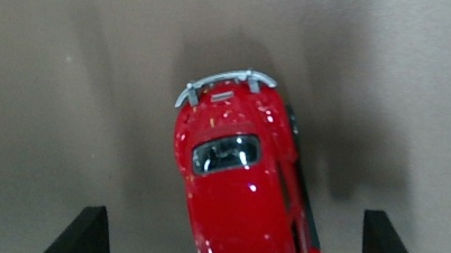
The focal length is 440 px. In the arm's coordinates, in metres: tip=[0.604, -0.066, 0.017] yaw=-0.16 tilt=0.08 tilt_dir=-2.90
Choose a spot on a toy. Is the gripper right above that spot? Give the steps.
Toy: at (245, 207)
Where the gripper would land: (240, 221)
Offset right in the picture ≈ 0.006 m
Offset up in the picture ≈ 0.019 m
Picture right, in the arm's axes = (cos(yaw), sin(yaw)) = (cos(-0.16), sin(-0.16)) = (0.987, -0.159)
Picture up, in the arm's axes = (-sin(yaw), cos(yaw)) = (0.159, 0.987)
Move = offset right · picture right + offset up · picture up = 0.006 · (0.987, -0.159) + 0.019 · (0.159, 0.987) = (0.009, 0.018) m
New position = tip + move = (0.604, -0.066) + (0.009, 0.018) = (0.613, -0.048) m
Distance to move = √(0.009² + 0.018²) = 0.02012 m
Lined up (within 0.02 m)? 0.02012 ≥ 0.02, so no
